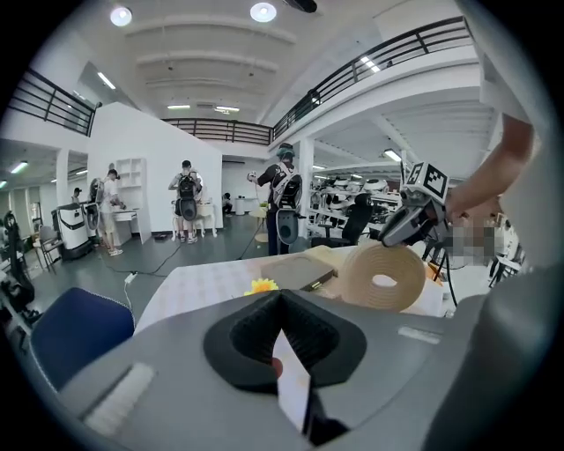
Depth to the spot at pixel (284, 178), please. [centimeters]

149.4 centimeters.

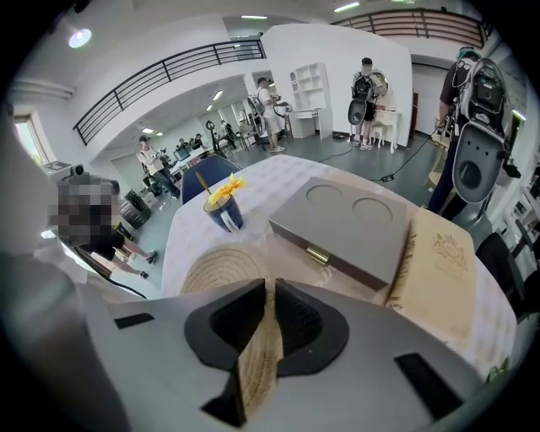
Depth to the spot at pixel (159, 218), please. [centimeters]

246.0 centimeters.

